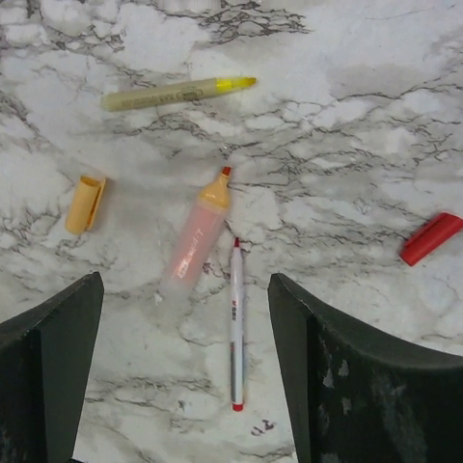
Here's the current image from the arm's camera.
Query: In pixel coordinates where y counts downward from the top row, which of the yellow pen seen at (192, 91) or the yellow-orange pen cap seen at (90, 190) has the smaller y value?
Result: The yellow pen.
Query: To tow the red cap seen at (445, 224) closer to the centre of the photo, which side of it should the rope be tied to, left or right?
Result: Left.
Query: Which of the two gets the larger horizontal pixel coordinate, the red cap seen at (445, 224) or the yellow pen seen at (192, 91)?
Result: The red cap.
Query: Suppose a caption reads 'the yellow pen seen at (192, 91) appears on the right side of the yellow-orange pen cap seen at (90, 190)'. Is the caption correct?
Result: Yes.
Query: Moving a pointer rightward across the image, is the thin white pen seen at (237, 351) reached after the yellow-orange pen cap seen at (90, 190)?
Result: Yes.
